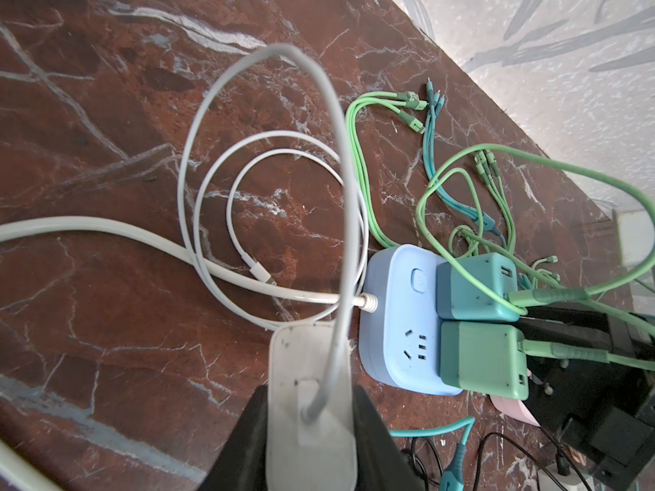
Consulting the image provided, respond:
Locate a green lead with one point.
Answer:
(561, 165)

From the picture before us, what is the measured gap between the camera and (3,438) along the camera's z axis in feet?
0.341

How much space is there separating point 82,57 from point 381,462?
0.218m

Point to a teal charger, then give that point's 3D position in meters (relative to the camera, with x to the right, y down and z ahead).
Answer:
[457, 301], at (0.091, 0.037, 0.202)

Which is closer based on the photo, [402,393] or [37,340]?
[37,340]

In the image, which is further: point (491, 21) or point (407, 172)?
point (491, 21)

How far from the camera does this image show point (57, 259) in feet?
0.400

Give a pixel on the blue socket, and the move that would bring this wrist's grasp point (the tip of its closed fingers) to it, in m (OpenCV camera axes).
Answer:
[396,323], offset (0.053, 0.000, 0.099)

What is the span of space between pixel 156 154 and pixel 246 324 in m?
0.107

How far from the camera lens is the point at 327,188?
0.720 ft

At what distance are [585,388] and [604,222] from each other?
0.634m

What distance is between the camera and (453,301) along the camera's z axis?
0.672 ft

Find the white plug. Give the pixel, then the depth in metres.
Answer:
(303, 357), 0.084 metres

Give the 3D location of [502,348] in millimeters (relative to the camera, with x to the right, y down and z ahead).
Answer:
(108, 60, 178)

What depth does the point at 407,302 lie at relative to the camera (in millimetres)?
203

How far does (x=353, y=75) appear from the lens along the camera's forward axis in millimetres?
261

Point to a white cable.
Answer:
(197, 225)

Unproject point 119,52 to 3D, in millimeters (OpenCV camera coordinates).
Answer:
(-121, -105, 152)

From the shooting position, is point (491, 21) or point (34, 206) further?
point (491, 21)

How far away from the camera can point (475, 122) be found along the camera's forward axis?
1.244 feet

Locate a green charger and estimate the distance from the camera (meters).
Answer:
[481, 361], 0.184 meters

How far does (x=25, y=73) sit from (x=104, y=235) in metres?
0.083

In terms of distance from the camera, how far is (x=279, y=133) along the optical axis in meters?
0.201
